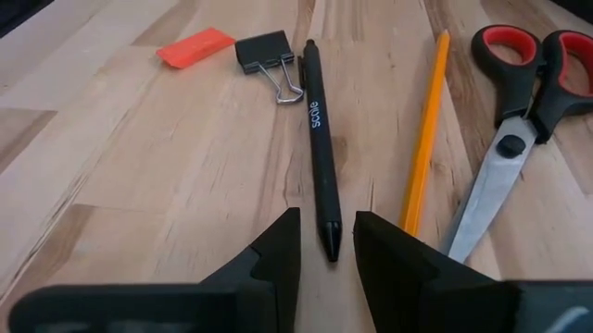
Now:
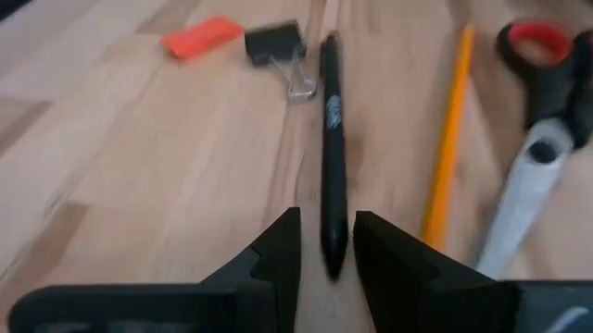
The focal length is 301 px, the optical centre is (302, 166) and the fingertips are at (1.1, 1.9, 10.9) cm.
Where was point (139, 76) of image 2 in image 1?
[137, 86]
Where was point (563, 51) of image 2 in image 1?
[531, 53]
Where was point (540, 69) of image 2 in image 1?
[509, 71]
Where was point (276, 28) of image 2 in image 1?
[265, 37]
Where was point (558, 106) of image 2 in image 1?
[524, 104]
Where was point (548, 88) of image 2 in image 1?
[516, 88]
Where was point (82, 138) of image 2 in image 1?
[85, 144]
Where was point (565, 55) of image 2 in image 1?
[532, 57]
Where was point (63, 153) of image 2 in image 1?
[68, 158]
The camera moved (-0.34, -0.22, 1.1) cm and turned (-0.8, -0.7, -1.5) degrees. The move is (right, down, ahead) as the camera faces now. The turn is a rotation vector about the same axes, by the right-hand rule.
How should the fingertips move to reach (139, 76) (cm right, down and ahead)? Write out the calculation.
Match in image 1: (137, 86)
Lens distortion: small
Corrected for the turn = (137, 86) rotated by (0.8, 0.7, 1.5) degrees = (143, 78)
Parallax in x = 143 - 139 = 4 px, too small to triangulate
Estimated depth ≈ 16.8 cm
Right of the camera = (x - centre x) · depth / focal length = (139 - 302) · 16.8 / 301 = -9.1 cm
Down from the camera = (y - centre y) · depth / focal length = (76 - 166) · 16.8 / 301 = -5.0 cm
Offset = (right, down, depth) - fingertips = (-9.1, -5.0, 16.8) - (1.1, 1.9, 10.9) = (-10.2, -6.9, 5.9) cm
Would the fingertips close on that exact spot? no
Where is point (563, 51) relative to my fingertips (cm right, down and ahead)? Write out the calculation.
Match in image 1: (531, 53)
Lens distortion: small
Corrected for the turn = (531, 53) rotated by (0.8, 0.7, 1.5) degrees = (541, 53)
Parallax in x = 541 - 563 = -22 px
Pixels from centre = 541 - 302 = 239 px
Depth = (focal length · move right - pixels from centre · move ahead) / parallax = (301 · (-0.34) - 239 · 1.1) / (-22) = (-102.34 - 262.9) / (-22) = -365.24 / (-22) = 16.6 cm
Right of the camera ≈ 14.6 cm
Down from the camera ≈ -6.5 cm
Offset = (right, down, depth) - fingertips = (14.6, -6.5, 16.6) - (1.1, 1.9, 10.9) = (13.5, -8.4, 5.7) cm
Would the fingertips close on that exact spot? no
